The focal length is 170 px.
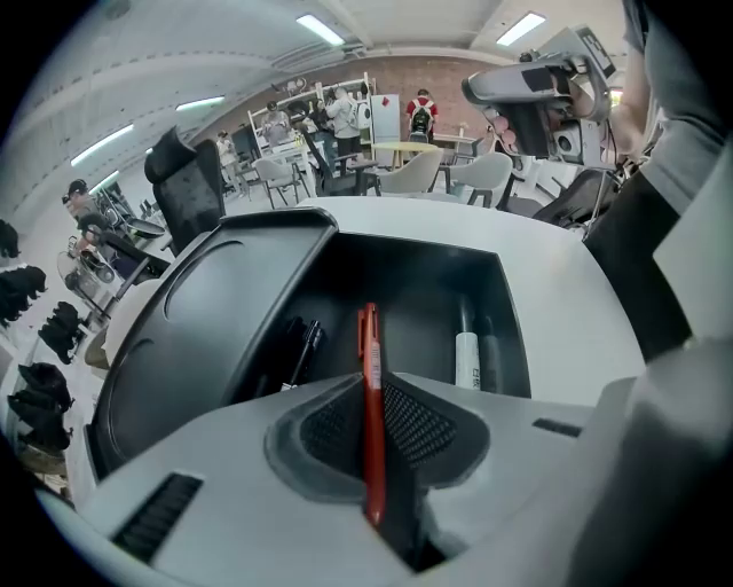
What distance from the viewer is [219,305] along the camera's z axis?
82 millimetres

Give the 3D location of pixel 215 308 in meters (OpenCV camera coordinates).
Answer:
(-0.089, 0.011, 0.081)

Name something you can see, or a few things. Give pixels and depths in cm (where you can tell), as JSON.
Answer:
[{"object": "open black box", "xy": [510, 334]}, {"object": "raised lid", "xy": [219, 311], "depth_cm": 7.9}, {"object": "white marker", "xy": [469, 359]}, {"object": "black pen", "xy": [305, 355], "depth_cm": 11.0}, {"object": "red pen", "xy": [369, 345]}]

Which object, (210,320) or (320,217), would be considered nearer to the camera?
(210,320)

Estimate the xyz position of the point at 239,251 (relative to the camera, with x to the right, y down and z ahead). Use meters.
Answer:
(-0.097, -0.029, 0.111)

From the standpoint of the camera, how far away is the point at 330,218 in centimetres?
11.4

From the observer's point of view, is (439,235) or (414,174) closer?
(439,235)

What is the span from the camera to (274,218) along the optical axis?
0.404 ft

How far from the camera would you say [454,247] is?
10.7 cm

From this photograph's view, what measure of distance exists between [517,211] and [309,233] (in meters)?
1.30

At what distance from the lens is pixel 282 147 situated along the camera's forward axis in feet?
5.67

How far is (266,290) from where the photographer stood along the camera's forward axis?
86mm

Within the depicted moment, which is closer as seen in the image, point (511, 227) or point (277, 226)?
point (277, 226)

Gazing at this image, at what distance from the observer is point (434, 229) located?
22.8 centimetres

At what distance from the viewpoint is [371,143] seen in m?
2.88

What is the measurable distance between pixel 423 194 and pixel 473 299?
1.22 meters

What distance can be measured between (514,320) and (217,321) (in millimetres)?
163

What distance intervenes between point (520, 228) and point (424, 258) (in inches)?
9.76
